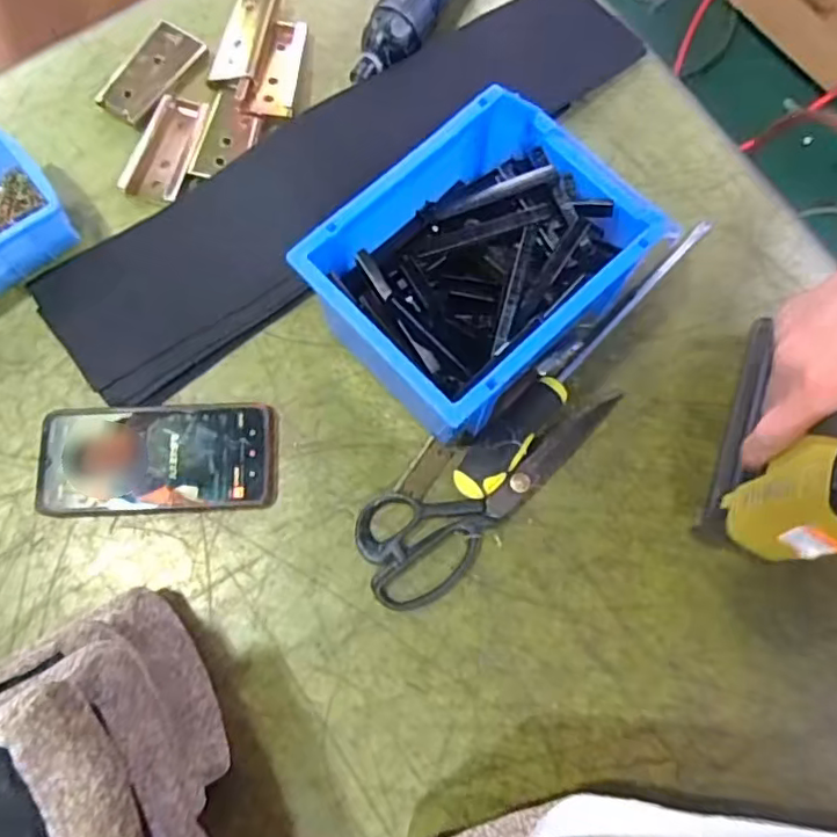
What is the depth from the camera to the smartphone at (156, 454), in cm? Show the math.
Edges: (37, 465), (277, 456)
True span across the view ≈ 17.4 cm
Span in the image = √((277 − 37)² + (465 − 456)²) = 240 px
Focal length ≈ 680 px
Depth = focal length × true span / span in the image = 680 × 17.4 / 240 = 49.3 cm
